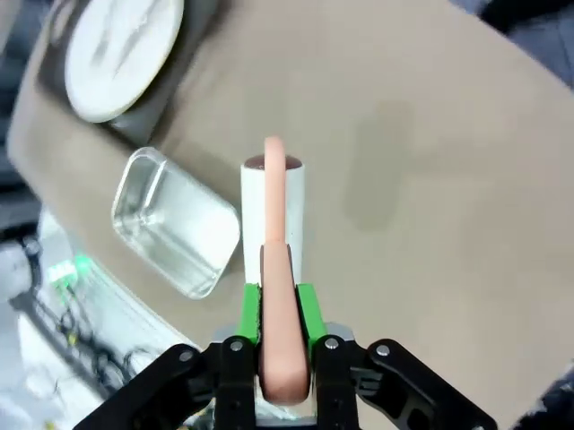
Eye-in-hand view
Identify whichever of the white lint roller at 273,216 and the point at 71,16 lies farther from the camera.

The point at 71,16 sits farther back.

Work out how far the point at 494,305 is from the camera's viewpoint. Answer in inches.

Approximately 13.2 in.

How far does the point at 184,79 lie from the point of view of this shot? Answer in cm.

Somewhere near 40.6 cm.

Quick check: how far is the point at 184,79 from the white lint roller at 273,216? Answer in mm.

They're about 318 mm apart.

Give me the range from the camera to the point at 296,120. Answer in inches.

Around 14.7 in.

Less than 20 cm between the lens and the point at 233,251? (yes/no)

No.

